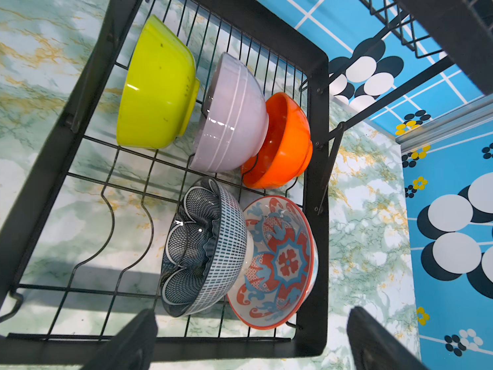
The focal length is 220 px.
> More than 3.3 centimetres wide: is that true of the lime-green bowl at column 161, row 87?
yep
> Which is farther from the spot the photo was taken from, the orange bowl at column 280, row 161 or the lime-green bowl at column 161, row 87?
the orange bowl
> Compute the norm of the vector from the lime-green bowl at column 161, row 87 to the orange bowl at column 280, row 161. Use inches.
~4.9 inches
